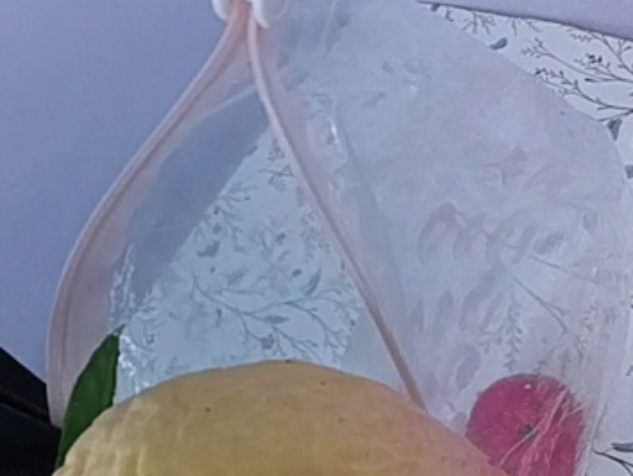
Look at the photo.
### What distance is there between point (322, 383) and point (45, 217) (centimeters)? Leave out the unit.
60.2

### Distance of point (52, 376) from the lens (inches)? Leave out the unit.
5.0

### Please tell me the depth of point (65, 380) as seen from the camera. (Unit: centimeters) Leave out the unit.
12.7

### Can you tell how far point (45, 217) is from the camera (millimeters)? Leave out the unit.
612

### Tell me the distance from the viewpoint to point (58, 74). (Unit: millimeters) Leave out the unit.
572

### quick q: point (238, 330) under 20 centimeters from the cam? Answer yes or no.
No.

